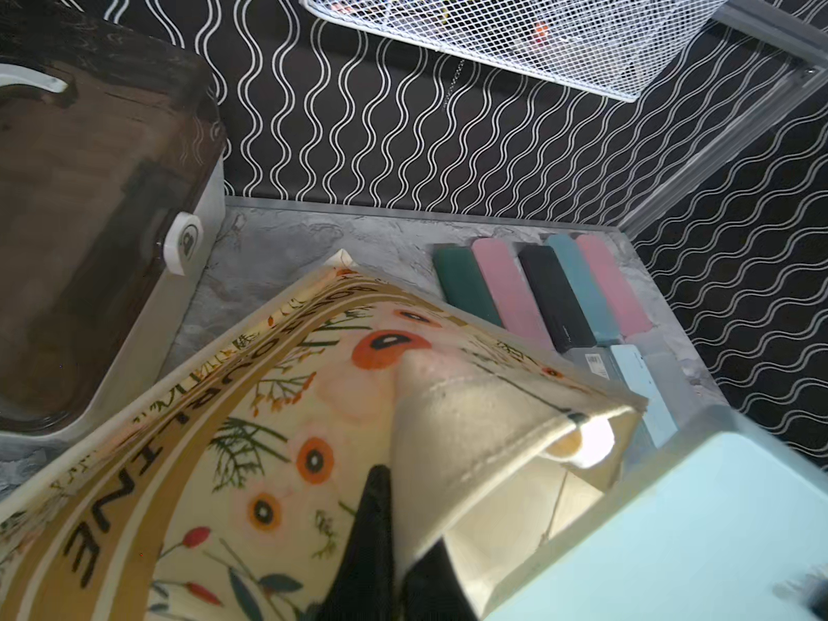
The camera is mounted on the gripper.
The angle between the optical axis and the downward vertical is 37 deg.
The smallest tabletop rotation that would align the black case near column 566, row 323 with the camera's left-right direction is 74 deg.
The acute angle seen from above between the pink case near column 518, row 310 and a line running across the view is 71 deg.
